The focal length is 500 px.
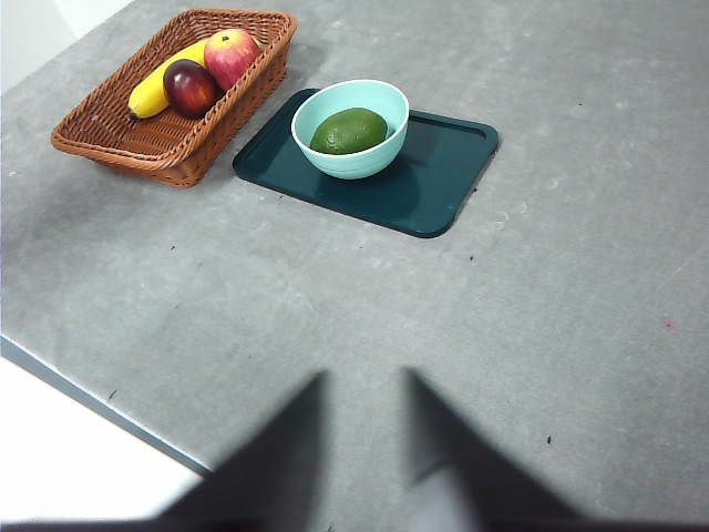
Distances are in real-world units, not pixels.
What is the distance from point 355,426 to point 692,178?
379mm

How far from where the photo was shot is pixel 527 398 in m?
0.37

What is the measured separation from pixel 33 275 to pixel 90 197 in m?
0.11

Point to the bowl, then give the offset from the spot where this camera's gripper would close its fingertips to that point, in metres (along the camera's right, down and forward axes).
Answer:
(351, 159), offset (-0.012, -0.129, 0.346)

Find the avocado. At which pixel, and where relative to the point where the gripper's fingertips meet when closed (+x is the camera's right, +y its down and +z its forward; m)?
(349, 130), offset (-0.015, -0.164, 0.376)

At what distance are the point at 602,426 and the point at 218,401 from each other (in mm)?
286

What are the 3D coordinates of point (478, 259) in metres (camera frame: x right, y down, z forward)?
(0.103, -0.004, 0.447)

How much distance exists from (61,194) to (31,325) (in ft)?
0.61

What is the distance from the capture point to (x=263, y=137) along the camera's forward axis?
1.945 ft

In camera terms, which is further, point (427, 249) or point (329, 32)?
point (329, 32)

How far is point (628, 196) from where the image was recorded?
462 millimetres

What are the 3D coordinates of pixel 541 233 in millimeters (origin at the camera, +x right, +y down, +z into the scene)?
(161, -28, 453)

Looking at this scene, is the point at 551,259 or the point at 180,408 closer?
the point at 180,408

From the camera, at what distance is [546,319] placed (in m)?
0.40

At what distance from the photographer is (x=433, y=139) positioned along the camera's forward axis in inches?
21.52

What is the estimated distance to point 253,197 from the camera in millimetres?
542

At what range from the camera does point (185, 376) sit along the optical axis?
42.2 centimetres

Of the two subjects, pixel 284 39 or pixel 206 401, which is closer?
pixel 206 401

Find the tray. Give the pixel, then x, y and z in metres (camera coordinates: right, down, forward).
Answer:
(438, 183), at (0.076, -0.082, 0.505)

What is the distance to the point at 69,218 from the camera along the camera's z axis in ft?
1.87
